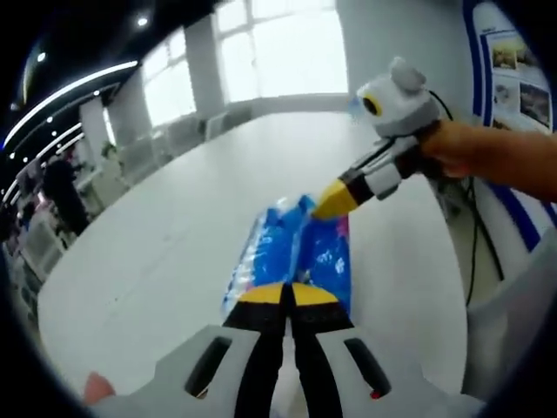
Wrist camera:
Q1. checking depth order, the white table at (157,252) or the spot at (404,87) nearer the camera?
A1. spot at (404,87)

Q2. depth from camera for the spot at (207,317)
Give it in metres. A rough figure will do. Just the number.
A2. 0.21

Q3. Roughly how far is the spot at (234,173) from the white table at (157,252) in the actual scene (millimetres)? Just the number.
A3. 363

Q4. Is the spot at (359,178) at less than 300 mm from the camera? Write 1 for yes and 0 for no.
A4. 1

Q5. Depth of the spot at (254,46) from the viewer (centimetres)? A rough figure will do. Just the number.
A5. 176

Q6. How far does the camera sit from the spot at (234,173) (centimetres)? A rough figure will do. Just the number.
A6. 60

